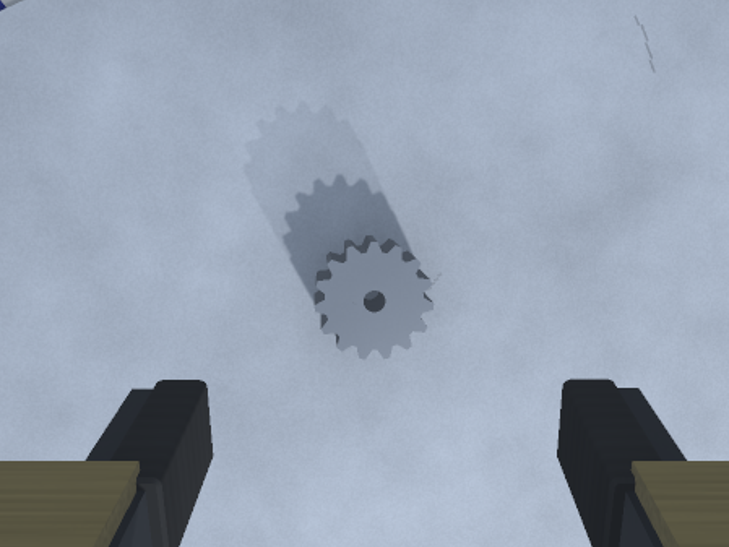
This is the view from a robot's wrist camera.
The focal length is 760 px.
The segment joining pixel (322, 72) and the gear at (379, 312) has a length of 71 mm.
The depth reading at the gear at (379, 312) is 206 mm.
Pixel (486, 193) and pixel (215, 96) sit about 84 mm from each other.
